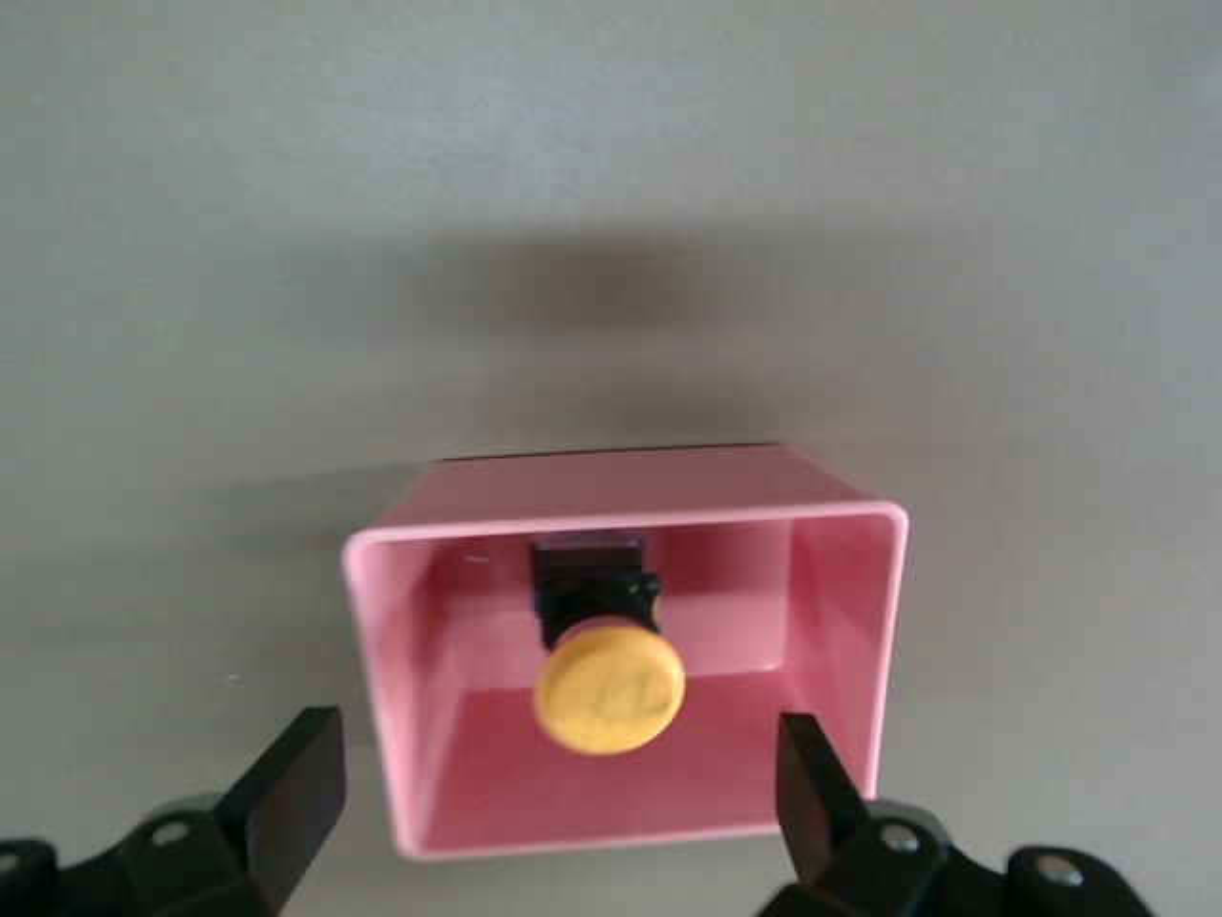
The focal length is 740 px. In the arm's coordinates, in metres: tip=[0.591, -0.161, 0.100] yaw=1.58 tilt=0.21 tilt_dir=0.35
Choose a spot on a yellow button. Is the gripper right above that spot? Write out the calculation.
Yellow button: at (608, 688)
Spot straight below the gripper: (565, 667)
Error right in the image ≈ 0.011 m
Error up in the image ≈ -0.006 m
Image right, in the arm's axes = (cos(yaw), sin(yaw)) = (cos(1.58), sin(1.58)) = (-0.009, 1.000)
Image up, in the arm's axes = (-sin(yaw), cos(yaw)) = (-1.000, -0.009)
Move = error right × image right + error up × image up = 0.011 × (-0.009, 1.000) + (-0.006) × (-1.000, -0.009) = (0.006, 0.011) m
New position = tip + move = (0.591, -0.161) + (0.006, 0.011) = (0.597, -0.150) m
Distance to move = √(0.006² + 0.011²) = 0.013 m
Lined up (within 0.02 m)? 0.013 < 0.02, so yes
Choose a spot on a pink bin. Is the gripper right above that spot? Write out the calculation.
Pink bin: at (631, 488)
Spot straight below the gripper: (565, 667)
Error right in the image ≈ 0.020 m
Error up in the image ≈ 0.034 m
Image right, in the arm's axes = (cos(yaw), sin(yaw)) = (cos(1.58), sin(1.58)) = (-0.009, 1.000)
Image up, in the arm's axes = (-sin(yaw), cos(yaw)) = (-1.000, -0.009)
Move = error right × image right + error up × image up = 0.020 × (-0.009, 1.000) + 0.034 × (-1.000, -0.009) = (-0.034, 0.020) m
New position = tip + move = (0.591, -0.161) + (-0.034, 0.020) = (0.557, -0.141) m
Distance to move = √((-0.034)² + 0.020²) = 0.039 m
Lined up (within 0.02 m)? 0.039 ≥ 0.02, so no
